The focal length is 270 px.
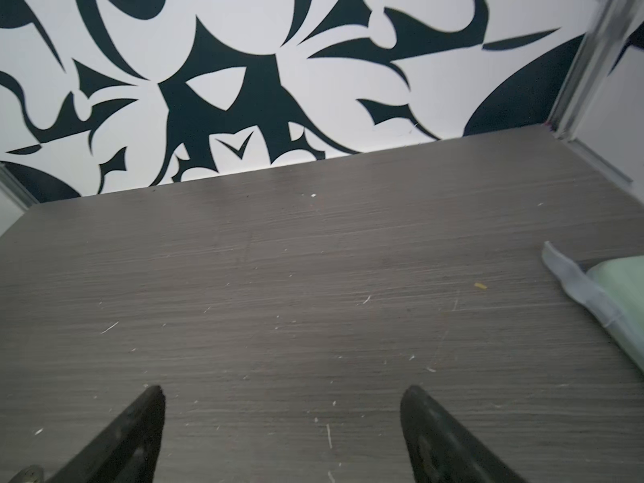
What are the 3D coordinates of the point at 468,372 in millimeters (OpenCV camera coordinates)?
(131, 113, 268)

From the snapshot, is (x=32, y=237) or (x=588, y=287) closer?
(x=588, y=287)

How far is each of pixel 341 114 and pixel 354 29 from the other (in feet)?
0.408

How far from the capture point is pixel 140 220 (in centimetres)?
49.4

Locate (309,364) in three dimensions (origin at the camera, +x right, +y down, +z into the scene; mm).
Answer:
(-15, 121, 283)

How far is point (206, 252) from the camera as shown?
409mm

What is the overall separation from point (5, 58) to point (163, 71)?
295 mm

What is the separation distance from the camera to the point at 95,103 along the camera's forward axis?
19.23 inches

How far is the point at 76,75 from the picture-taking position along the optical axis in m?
0.454

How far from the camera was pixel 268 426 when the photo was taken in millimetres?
247

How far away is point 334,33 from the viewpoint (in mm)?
449

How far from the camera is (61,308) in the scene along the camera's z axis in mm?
364

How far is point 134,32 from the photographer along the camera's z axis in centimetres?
42.2

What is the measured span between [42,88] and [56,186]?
24.7cm

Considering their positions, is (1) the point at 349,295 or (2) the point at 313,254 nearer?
(1) the point at 349,295

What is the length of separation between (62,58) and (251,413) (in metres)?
0.647

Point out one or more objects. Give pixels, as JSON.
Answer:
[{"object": "pale-green oblong case", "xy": [643, 310]}]

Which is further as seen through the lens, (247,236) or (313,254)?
(247,236)
